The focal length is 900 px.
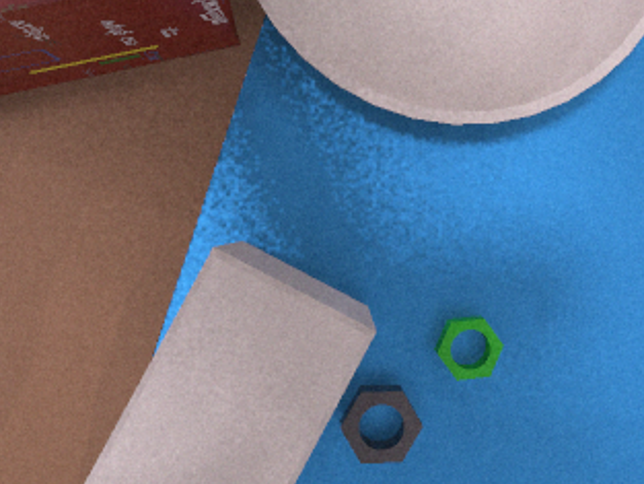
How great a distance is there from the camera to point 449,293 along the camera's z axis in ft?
0.818

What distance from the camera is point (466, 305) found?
0.249 metres

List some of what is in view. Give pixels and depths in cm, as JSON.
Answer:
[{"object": "nut", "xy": [391, 445], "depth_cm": 24.2}]

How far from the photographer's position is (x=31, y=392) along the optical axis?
25.1 cm

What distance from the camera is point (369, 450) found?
24.0cm

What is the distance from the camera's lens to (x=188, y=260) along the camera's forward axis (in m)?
0.251
